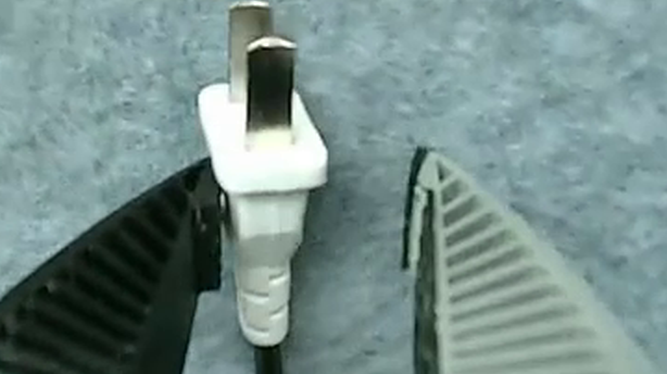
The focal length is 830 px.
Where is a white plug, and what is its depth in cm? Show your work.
Location: (265, 147)
Edges: (220, 181), (327, 161)
Apparent size = sqrt((327 - 220)^2 + (181 - 161)^2) = 109 px
True size: about 1.4 cm
Distance from the camera = focal length * true size / apparent size = 830 * 1.4 / 109 = 10.7 cm
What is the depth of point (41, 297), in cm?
9.7
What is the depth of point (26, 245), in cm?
13.8
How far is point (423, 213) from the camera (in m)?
0.11
